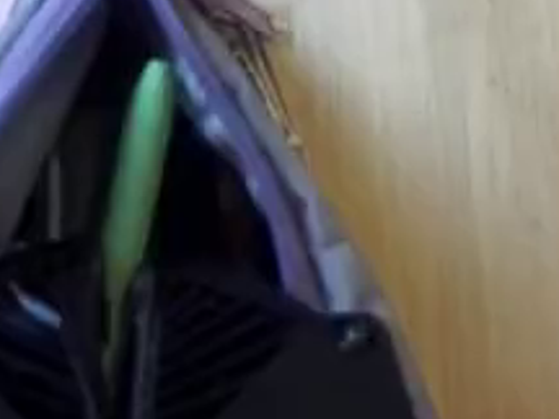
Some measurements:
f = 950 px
**Question:** Which is farther away in this picture, point (304, 125) or point (234, 143)? Return JSON.
**Answer:** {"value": "point (304, 125)"}

**Question:** Estimate the camera's range to point (490, 407). (Unit: cm) A rough figure will do. Return JSON.
**Answer:** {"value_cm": 30}

**Question:** Of point (472, 322) and point (236, 153), which has the smaller depth? Return JSON.
**Answer:** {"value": "point (236, 153)"}

**Question:** Distance of point (505, 306) from the lens? (Unit: cm) A rough figure will do. Return JSON.
**Answer:** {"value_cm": 32}

**Question:** What depth does the camera see point (420, 34) at? (Unit: cm) A rough figure will do. Return JSON.
**Answer:** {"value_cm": 33}

**Question:** In the actual world, point (490, 407) is how far from point (304, 125)? (Unit: cm) A rough figure will do. Return JSON.
**Answer:** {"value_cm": 10}

